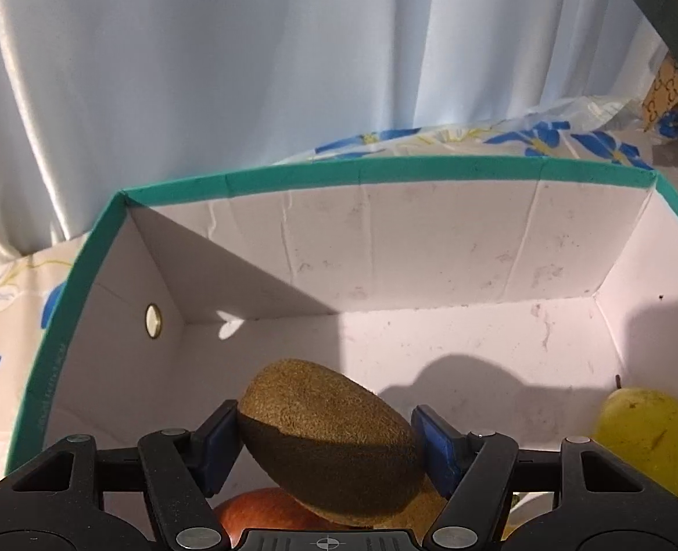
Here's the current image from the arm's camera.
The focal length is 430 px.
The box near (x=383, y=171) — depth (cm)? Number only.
19.1

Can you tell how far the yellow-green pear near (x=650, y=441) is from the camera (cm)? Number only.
14.3

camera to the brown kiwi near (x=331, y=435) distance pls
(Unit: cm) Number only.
11.5

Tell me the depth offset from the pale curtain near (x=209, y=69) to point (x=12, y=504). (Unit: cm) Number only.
-24.7

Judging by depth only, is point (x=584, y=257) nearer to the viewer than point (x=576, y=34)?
yes

